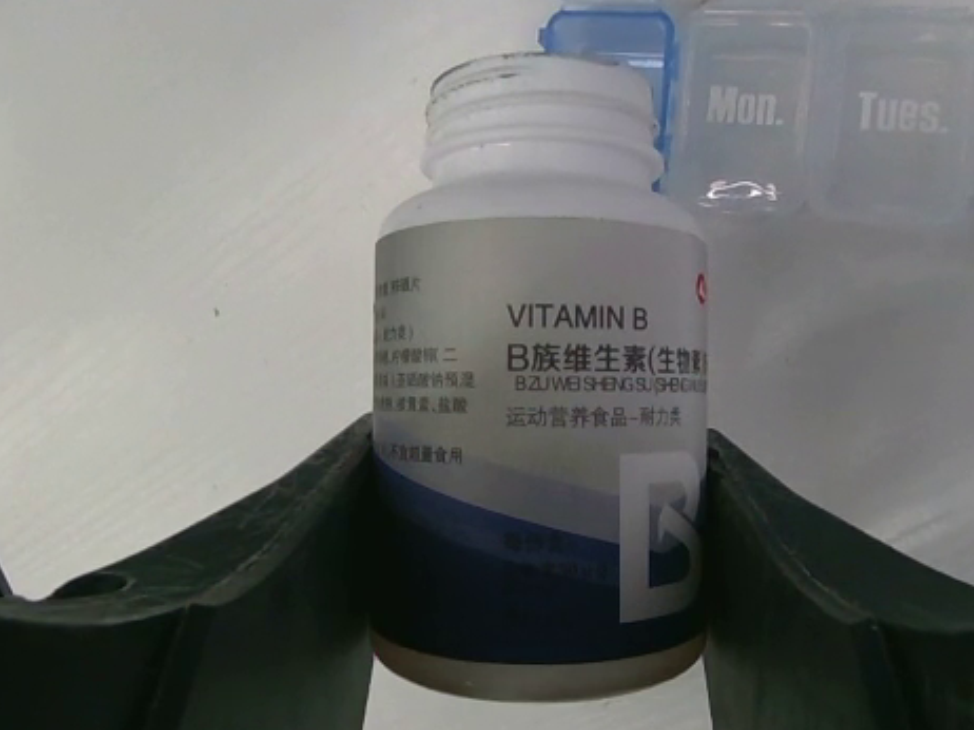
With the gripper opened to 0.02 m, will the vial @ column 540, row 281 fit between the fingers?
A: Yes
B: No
B
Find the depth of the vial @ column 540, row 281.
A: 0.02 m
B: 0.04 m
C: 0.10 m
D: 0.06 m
C
